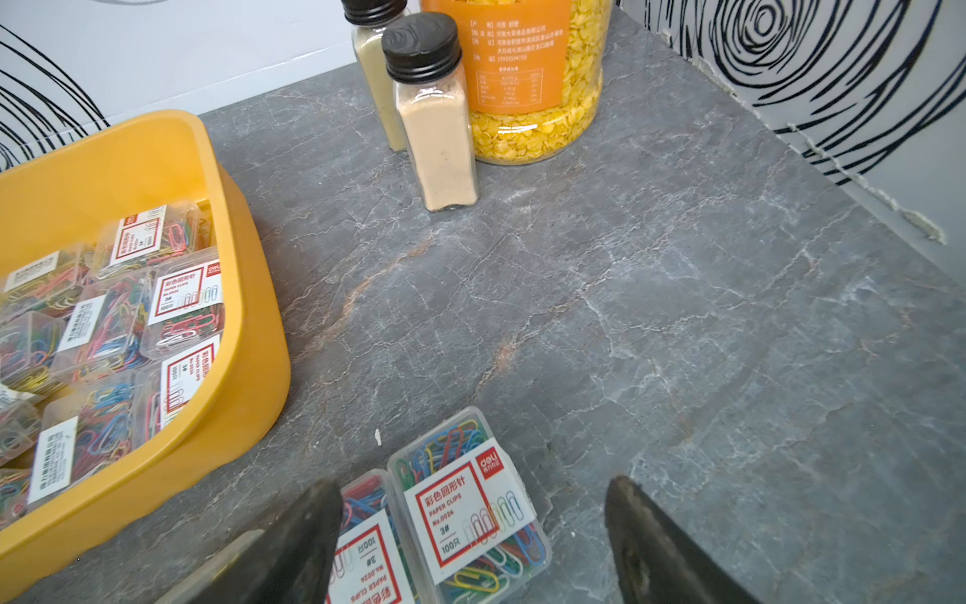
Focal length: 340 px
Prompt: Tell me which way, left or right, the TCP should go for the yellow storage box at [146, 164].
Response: left

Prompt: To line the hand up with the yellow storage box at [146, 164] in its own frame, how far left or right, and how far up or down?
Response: 24.7 cm to the left; 6.0 cm up

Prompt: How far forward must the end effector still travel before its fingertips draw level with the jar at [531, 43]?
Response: 17.7 cm

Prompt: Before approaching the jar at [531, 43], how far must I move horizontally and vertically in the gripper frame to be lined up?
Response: 3.2 cm to the right; 12.5 cm up

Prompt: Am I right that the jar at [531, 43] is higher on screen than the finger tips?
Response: yes

